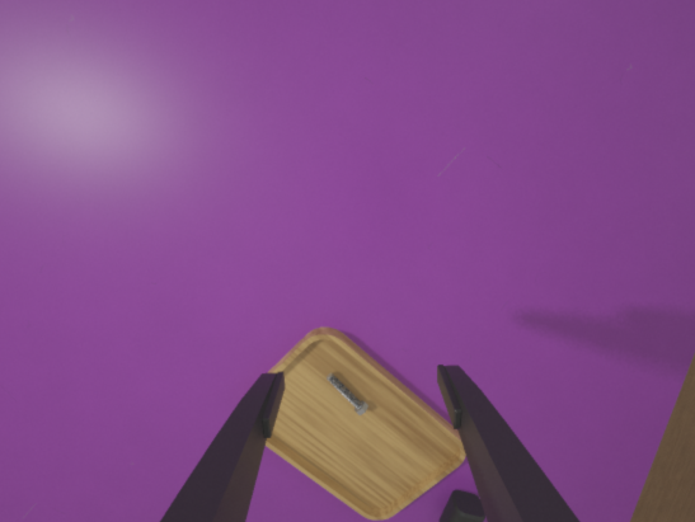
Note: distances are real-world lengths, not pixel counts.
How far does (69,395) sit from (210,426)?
11.0cm

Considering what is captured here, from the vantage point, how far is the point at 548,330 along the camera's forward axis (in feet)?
0.844

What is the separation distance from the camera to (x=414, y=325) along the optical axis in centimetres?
26.3

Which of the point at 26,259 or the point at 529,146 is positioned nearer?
the point at 529,146

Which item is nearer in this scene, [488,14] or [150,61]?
[488,14]

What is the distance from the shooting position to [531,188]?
22.8 cm

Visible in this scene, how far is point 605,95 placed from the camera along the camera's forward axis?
0.208 metres

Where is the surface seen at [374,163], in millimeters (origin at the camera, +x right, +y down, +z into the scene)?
(18, -62, 230)

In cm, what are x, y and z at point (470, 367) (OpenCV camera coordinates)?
(9.3, 8.0, 27.1)

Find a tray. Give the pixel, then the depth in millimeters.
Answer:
(352, 443), 296 millimeters

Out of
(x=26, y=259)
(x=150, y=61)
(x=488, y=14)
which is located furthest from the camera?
(x=26, y=259)

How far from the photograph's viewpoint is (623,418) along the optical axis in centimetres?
27.6

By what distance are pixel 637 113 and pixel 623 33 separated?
0.151 feet

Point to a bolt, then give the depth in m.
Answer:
(348,395), 0.273 m

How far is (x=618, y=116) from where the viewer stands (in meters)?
0.211

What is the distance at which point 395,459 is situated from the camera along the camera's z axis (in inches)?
11.73

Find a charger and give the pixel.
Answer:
[460, 520]

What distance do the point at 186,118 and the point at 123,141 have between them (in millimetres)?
43

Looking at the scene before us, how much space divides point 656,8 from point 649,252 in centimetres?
14.6

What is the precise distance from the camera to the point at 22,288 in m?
0.276
